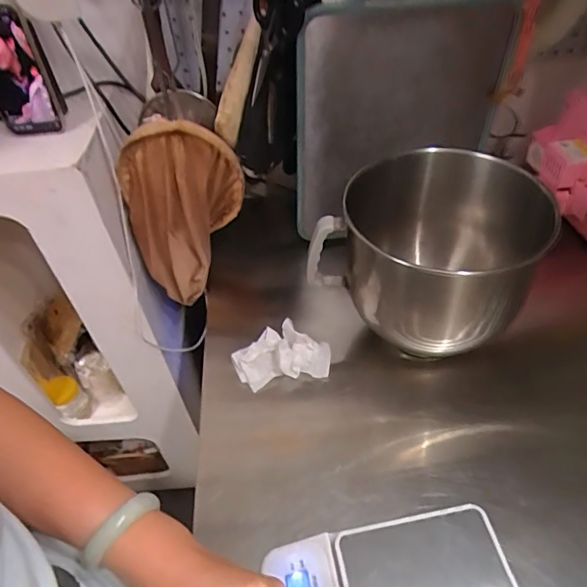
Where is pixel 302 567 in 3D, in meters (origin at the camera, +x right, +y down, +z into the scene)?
(0.009, 0.261, 0.465)

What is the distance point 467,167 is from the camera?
626mm

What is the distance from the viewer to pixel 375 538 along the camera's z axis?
1.499 ft

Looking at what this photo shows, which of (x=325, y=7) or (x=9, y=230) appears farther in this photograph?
(x=9, y=230)

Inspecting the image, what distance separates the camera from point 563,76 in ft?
2.651

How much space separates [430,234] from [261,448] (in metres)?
0.844

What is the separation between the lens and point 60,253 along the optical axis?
745mm

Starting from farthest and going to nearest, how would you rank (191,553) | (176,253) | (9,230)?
1. (9,230)
2. (176,253)
3. (191,553)

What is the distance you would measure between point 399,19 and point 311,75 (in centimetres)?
13.0

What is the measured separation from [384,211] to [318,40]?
0.786 ft

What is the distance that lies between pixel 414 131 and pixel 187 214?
36.6 centimetres

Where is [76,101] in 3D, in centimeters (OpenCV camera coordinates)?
(-34.7, -30.7, 78.9)

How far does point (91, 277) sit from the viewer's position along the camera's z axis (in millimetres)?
775

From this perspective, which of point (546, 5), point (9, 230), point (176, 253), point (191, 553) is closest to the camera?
point (191, 553)

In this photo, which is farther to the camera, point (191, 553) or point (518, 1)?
point (518, 1)

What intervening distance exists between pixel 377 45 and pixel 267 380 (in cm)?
45.6

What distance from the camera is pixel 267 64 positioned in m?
0.661

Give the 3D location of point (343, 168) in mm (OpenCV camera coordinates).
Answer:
(74, -185, 726)

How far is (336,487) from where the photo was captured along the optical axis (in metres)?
1.276

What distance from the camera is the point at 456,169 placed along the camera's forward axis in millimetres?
635

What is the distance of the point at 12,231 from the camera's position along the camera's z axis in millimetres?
1036

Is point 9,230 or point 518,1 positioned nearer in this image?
point 518,1

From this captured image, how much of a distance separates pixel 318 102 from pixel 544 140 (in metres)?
0.399
